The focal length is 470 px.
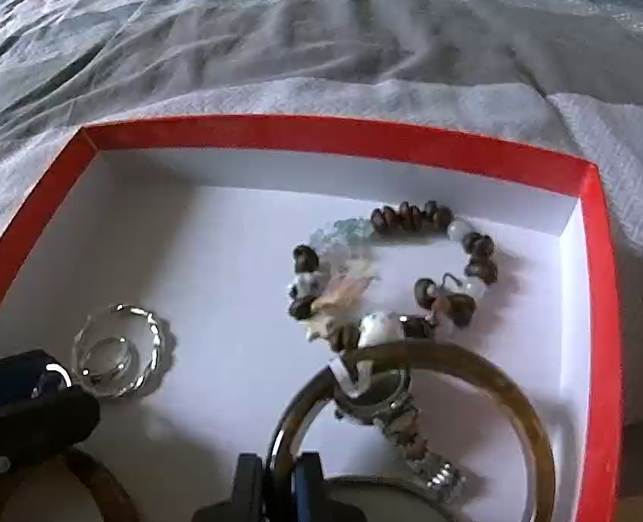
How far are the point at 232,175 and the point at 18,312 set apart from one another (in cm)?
10.3

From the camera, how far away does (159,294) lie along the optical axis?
0.541ft

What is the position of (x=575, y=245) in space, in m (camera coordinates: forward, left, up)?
(0.145, -0.088, 0.009)

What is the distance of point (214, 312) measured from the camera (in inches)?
6.20

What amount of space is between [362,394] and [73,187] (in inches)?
5.77

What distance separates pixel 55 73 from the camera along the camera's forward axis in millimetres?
314

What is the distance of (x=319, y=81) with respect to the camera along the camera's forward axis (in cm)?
23.4

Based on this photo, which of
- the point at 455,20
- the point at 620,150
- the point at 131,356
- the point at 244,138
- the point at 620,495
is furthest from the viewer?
the point at 455,20

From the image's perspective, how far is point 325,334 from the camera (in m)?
0.14

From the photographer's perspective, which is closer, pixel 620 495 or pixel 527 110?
pixel 620 495

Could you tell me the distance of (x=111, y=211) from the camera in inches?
7.62

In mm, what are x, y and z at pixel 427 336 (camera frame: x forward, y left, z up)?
(138, -32, -22)

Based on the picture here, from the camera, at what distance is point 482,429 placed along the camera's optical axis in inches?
4.92

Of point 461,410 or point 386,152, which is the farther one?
point 386,152

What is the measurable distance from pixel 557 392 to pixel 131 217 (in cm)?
17.7

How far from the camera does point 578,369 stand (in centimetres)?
12.1

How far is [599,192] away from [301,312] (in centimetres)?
10.5
